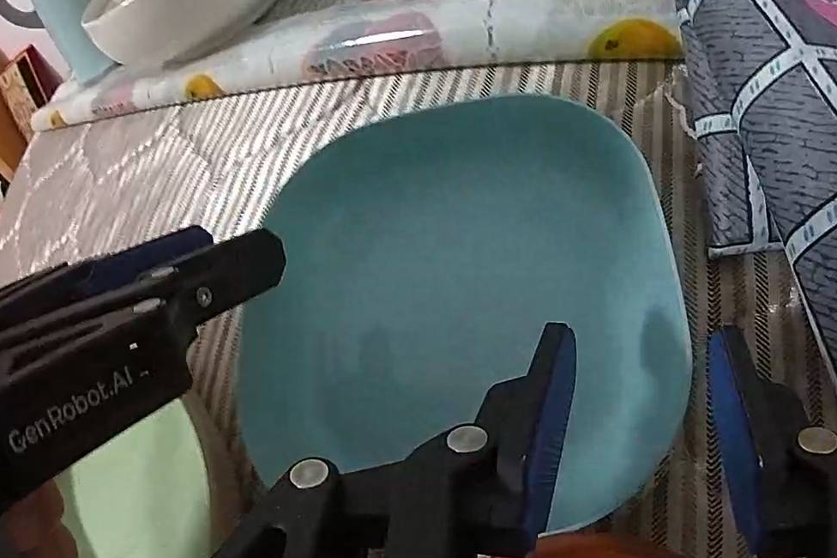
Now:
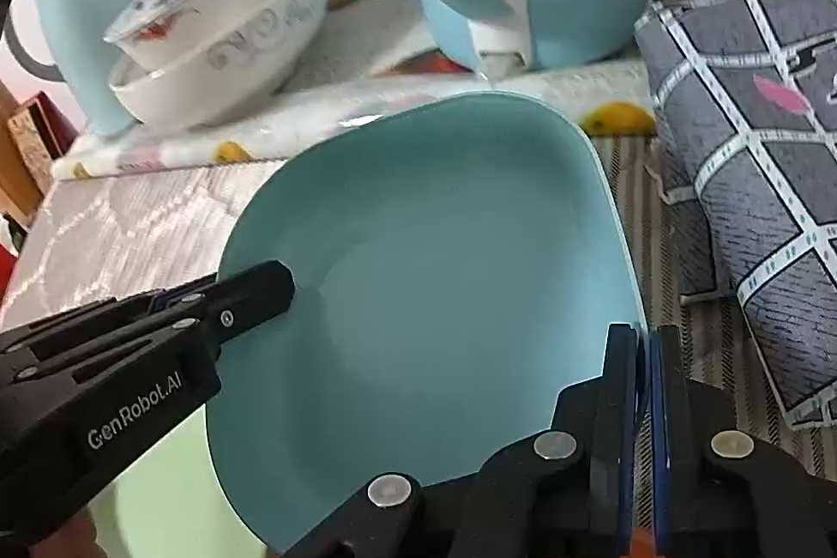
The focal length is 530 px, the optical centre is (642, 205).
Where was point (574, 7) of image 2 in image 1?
out of view
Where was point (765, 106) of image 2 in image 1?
[817, 21]
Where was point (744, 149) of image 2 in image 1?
[798, 66]
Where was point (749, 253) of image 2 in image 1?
[805, 195]
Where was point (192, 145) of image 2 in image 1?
[164, 82]
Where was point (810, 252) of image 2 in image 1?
out of view
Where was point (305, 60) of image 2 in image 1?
out of view
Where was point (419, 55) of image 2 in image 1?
out of view
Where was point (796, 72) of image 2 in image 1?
out of view
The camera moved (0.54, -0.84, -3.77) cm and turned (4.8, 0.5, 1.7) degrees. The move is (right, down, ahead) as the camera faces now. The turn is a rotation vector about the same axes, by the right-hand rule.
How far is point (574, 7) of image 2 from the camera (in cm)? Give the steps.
Match in image 1: out of view, so can't triangulate
Estimated depth ~ 26.1 cm
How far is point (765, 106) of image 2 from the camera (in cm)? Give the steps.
Match in image 1: (817, 21)
Lens distortion: too large to triangulate
Estimated depth ~ 19.5 cm
